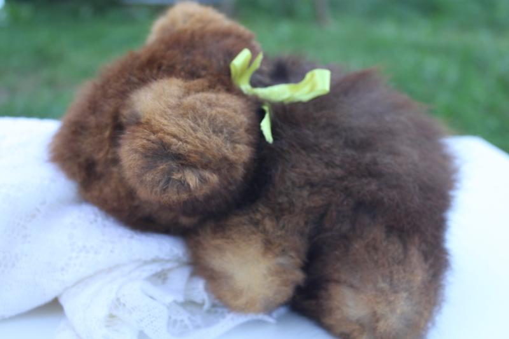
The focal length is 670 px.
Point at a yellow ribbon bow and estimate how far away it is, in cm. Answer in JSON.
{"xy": [277, 91], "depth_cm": 39.0}
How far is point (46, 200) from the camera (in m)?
0.397
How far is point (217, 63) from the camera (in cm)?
38.1
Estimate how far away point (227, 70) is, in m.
0.381
